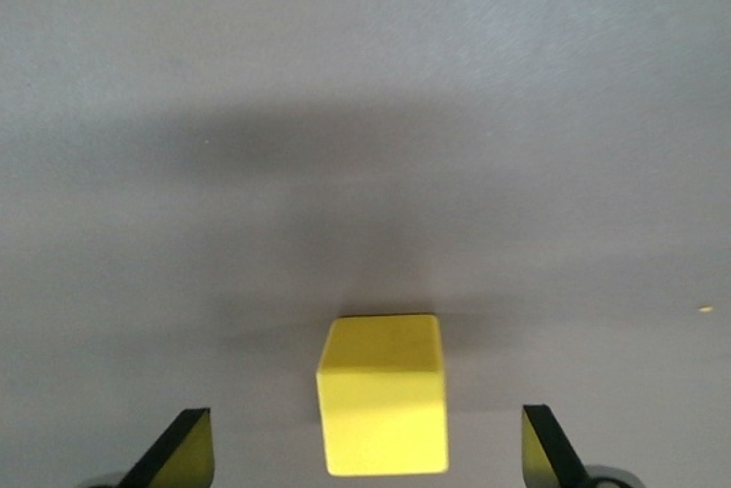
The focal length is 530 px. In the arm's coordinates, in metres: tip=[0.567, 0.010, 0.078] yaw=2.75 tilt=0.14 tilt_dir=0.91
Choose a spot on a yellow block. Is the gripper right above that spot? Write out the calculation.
Yellow block: at (381, 364)
Spot straight below the gripper: (383, 307)
Gap right in the picture ~ 0.001 m
Gap up in the picture ~ -0.008 m
Picture right, in the arm's axes = (cos(yaw), sin(yaw)) = (cos(2.75), sin(2.75)) = (-0.924, 0.382)
Picture up, in the arm's axes = (-sin(yaw), cos(yaw)) = (-0.382, -0.924)
Move = gap right * picture right + gap up * picture up = 0.001 * (-0.924, 0.382) + (-0.008) * (-0.382, -0.924) = (0.002, 0.008) m
Target = tip + move = (0.567, 0.010) + (0.002, 0.008) = (0.569, 0.018) m
Length of the move = sqrt(0.002**2 + 0.008**2) = 0.008 m
Lined up (within 0.02 m)? 0.008 < 0.02, so yes
